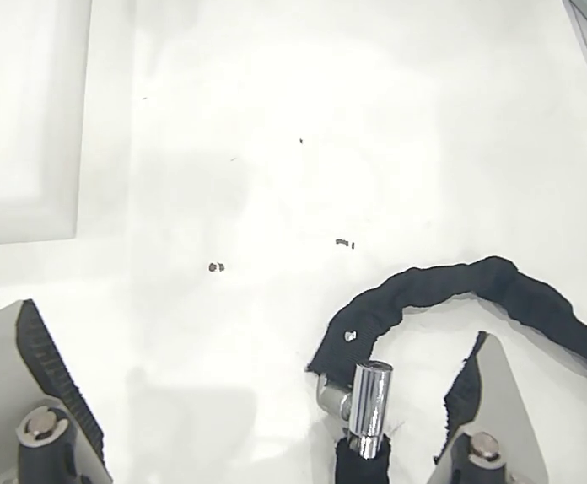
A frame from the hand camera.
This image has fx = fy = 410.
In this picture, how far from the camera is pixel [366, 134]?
About 29.3 centimeters
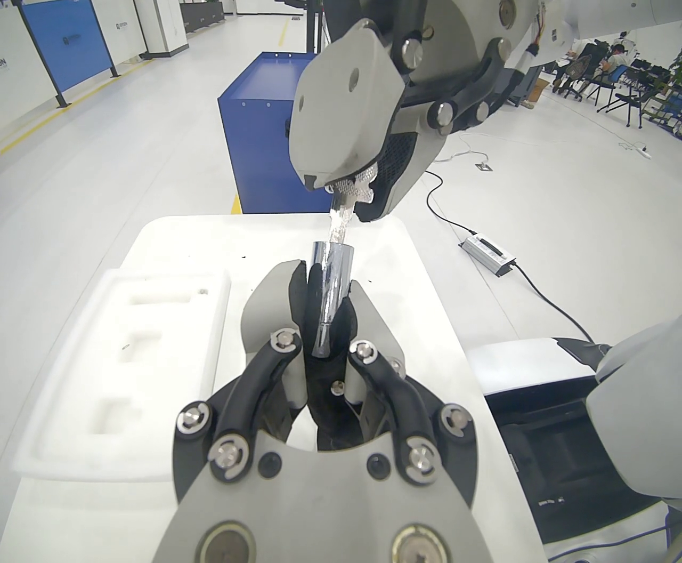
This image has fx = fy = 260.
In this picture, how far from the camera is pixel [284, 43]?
About 509.1 centimeters
